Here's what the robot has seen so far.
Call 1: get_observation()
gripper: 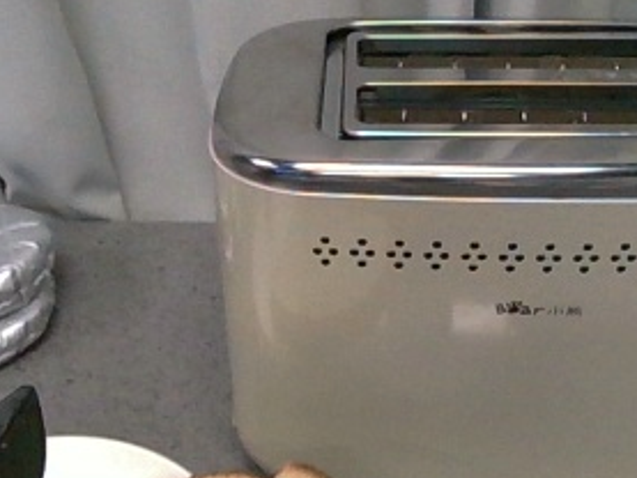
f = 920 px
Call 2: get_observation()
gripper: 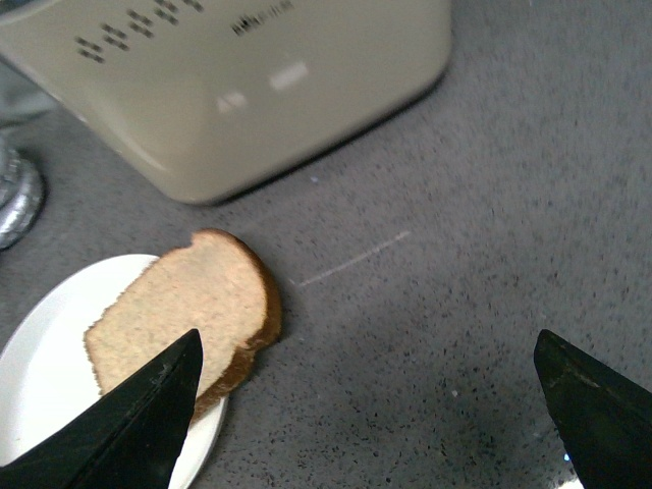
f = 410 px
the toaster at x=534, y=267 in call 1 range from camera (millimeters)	332
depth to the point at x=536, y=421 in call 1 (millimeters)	376
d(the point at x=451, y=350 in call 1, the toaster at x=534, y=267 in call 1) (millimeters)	49
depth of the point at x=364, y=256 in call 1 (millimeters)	334
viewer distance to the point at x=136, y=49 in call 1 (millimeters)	597
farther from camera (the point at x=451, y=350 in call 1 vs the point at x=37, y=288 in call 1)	point at x=37, y=288 in call 1
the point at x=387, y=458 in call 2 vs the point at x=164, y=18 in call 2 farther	point at x=387, y=458 in call 2
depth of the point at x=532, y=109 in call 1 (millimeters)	380
